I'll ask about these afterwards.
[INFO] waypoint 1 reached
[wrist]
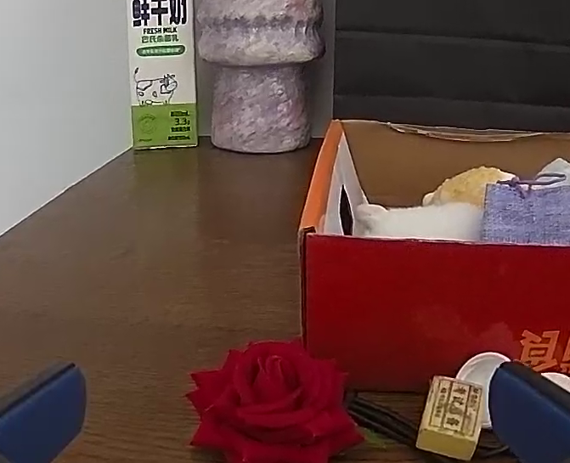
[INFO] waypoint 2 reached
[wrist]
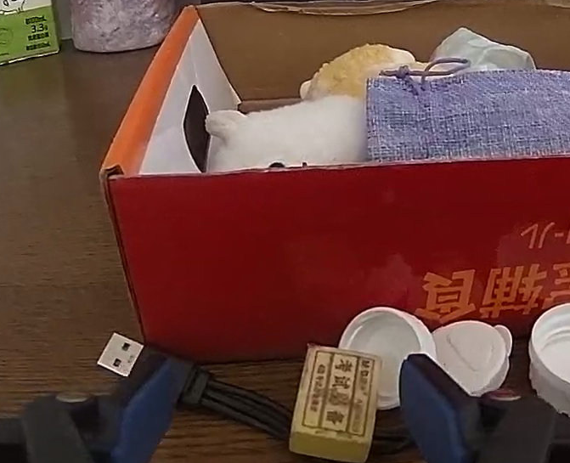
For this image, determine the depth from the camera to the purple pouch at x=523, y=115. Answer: It's 234 millimeters away.
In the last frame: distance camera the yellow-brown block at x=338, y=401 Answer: Roughly 168 millimeters from the viewpoint.
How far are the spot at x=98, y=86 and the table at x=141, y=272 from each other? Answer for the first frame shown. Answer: Estimated: 474 millimeters.
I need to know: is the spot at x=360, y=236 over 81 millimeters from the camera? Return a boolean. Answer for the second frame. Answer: True
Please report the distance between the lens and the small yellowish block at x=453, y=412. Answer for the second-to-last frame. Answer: 220 millimeters, roughly.
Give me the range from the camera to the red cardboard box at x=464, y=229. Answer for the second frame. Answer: I'd say 178 millimeters.
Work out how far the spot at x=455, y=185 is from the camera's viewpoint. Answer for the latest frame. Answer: That's 169 millimeters.
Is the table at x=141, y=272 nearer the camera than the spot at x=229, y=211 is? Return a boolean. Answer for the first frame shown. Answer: True
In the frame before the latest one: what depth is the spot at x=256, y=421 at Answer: Roughly 205 millimeters.
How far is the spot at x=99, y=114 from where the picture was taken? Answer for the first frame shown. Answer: Somewhere near 797 millimeters.
